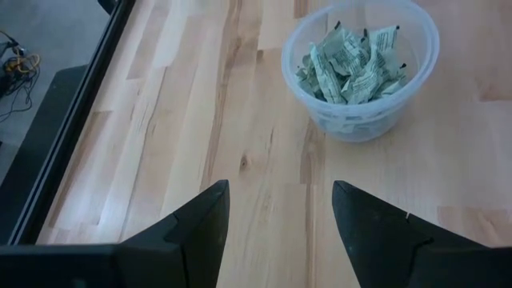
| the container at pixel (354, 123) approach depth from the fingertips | 9 cm |
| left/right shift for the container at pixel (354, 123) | right: 6 cm |
